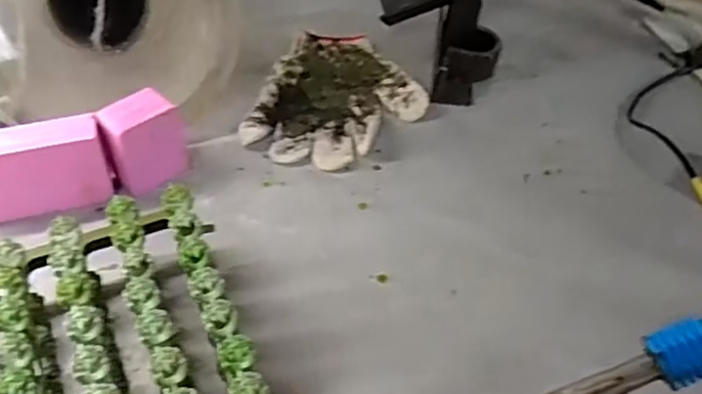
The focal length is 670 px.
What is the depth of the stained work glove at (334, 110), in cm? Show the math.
Edges: (372, 45), (273, 162)
Real size ~ 14.5 cm
Size in the image = sqrt((372 - 273)**2 + (162 - 45)**2) = 153 px
Depth = focal length * real size / size in the image = 670 * 14.5 / 153 = 63.5 cm
